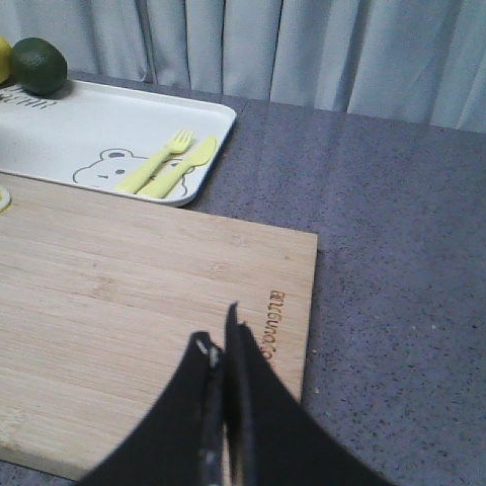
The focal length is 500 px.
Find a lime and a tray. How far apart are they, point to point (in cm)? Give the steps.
Lime: pixel (38, 66), depth ~ 63.1 cm
Tray: pixel (84, 137), depth ~ 57.5 cm
Gap across the image ~ 12.2 cm
Depth gap = 63.1 - 57.5 = 5.6 cm
Total distance = sqrt(gap across the image**2 + depth gap**2) = sqrt(12.2**2 + 5.6**2) = 13.4 cm
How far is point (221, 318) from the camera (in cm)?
32.9
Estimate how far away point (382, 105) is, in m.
0.702
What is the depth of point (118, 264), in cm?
36.7
